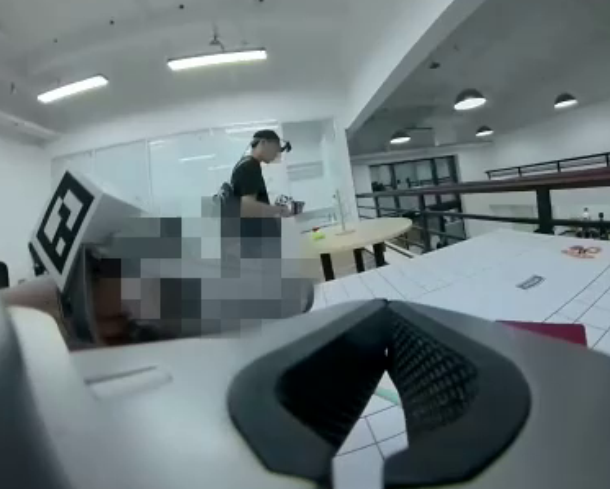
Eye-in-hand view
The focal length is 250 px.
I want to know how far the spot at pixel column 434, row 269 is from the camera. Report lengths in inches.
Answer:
30.7
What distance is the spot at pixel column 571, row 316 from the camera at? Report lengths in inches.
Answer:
12.1
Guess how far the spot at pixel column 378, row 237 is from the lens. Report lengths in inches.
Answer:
60.5
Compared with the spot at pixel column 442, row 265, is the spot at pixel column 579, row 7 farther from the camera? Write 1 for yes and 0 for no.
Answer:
1
